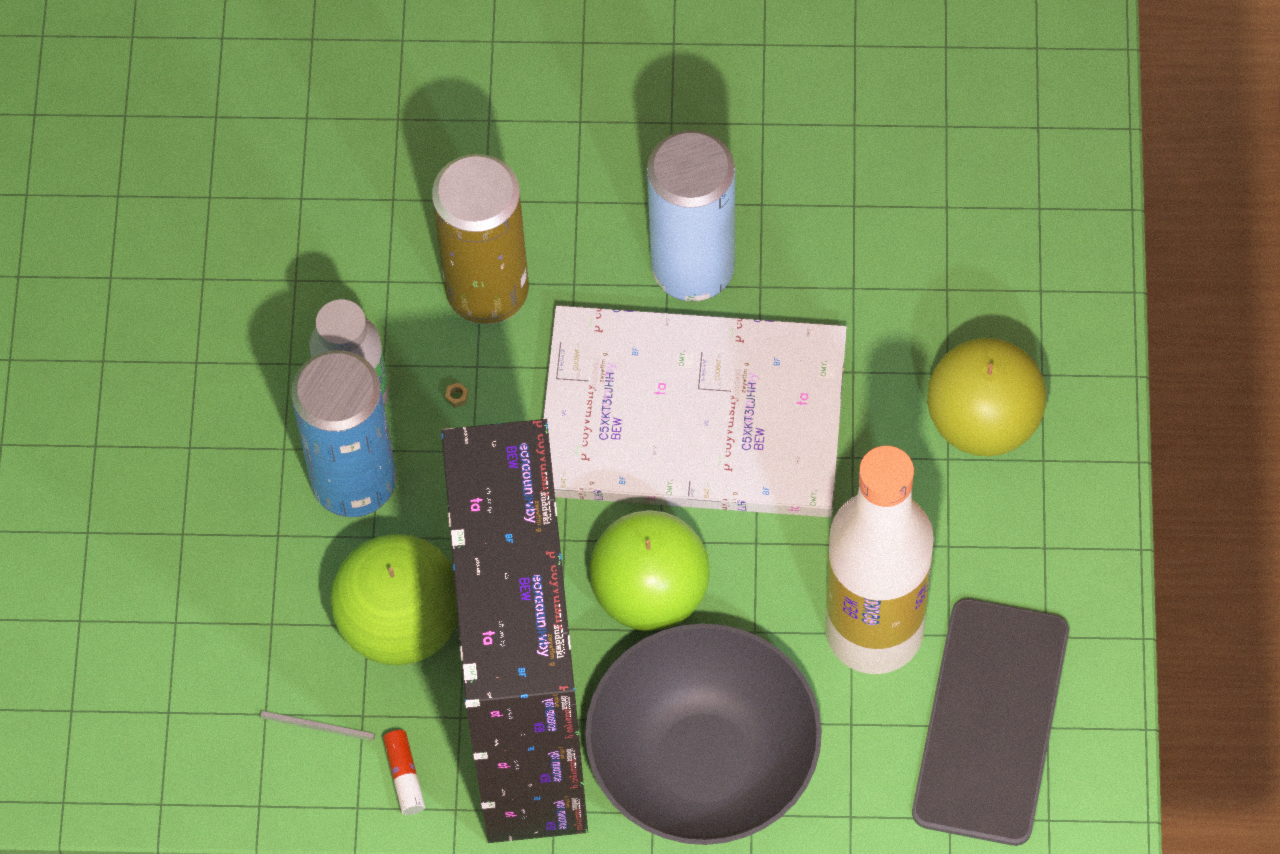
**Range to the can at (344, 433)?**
The can at (344, 433) sits about 2.48m away.

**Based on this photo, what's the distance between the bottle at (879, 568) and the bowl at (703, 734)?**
approx 0.18m

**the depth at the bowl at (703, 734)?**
Approximately 2.53m.

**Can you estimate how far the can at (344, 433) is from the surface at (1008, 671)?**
I get 0.43m.

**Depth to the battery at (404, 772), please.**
2.51m.

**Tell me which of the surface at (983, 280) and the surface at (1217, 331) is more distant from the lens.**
The surface at (1217, 331) is further.

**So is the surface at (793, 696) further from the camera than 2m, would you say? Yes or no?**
yes

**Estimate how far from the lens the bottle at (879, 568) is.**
The bottle at (879, 568) sits about 2.41m away.

